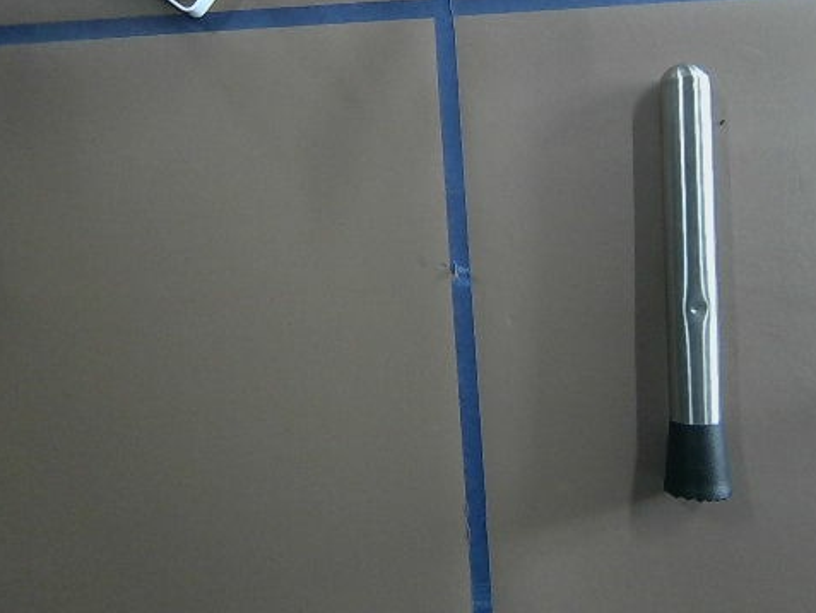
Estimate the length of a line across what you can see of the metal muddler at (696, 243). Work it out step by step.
Actual span ≈ 20.6 cm
Opposite edges: (695, 65), (698, 499)
Apparent span = √((698 - 695)² + (499 - 65)²) = 434 px
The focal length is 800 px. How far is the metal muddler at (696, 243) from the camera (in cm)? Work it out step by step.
Depth = focal length · actual span / apparent span = 800 · 20.6 / 434 = 38.0 cm
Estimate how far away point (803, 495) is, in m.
0.400
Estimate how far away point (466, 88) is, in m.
0.400
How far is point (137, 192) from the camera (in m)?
0.396
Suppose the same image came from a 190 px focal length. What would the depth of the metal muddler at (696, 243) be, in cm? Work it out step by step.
Depth = focal length · actual span / apparent span = 190 · 20.6 / 434 = 9.0 cm
